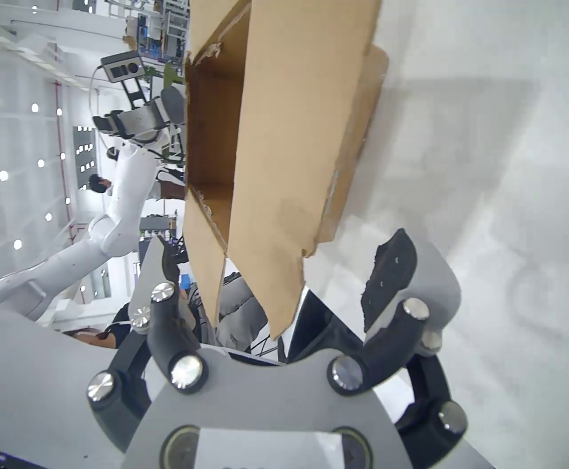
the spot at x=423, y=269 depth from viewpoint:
7.4 centimetres
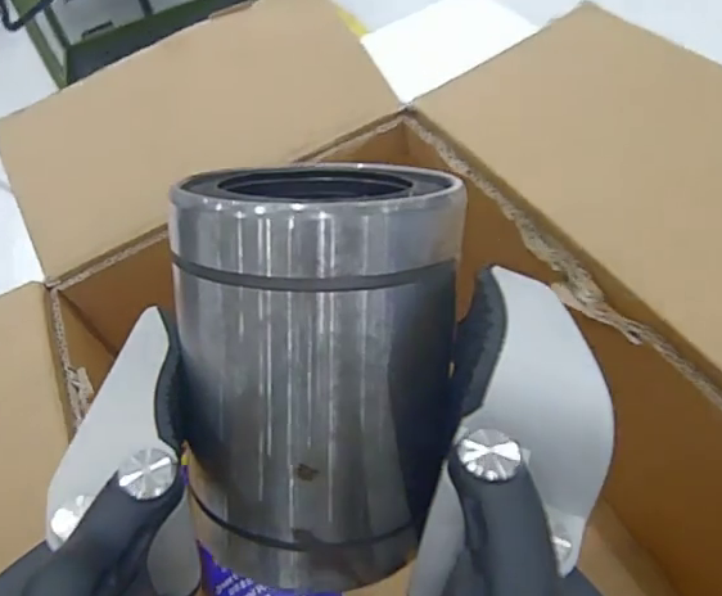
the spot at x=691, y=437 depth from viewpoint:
24.4 centimetres
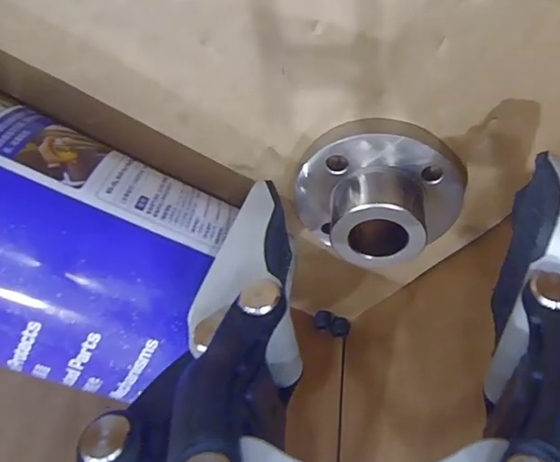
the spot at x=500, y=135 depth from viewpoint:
11.6 centimetres
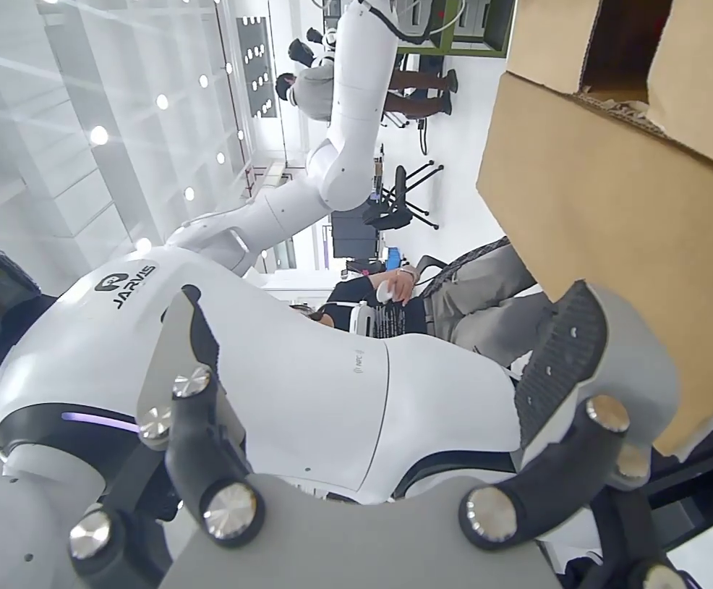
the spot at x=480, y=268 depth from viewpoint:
106.1 centimetres
